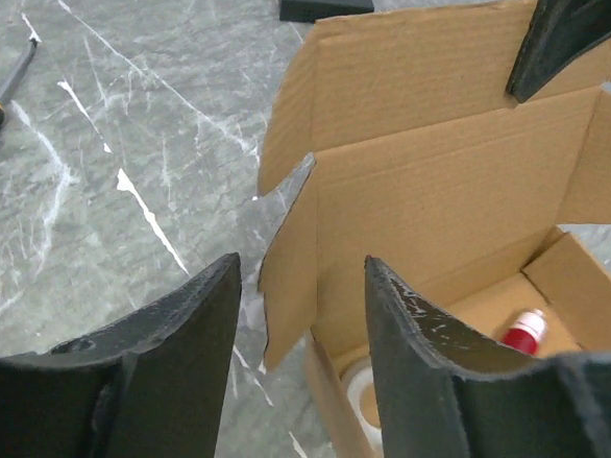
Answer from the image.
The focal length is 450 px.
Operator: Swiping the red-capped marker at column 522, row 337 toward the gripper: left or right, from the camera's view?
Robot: Left.
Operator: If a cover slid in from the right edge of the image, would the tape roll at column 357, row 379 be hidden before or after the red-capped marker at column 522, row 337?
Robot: After.
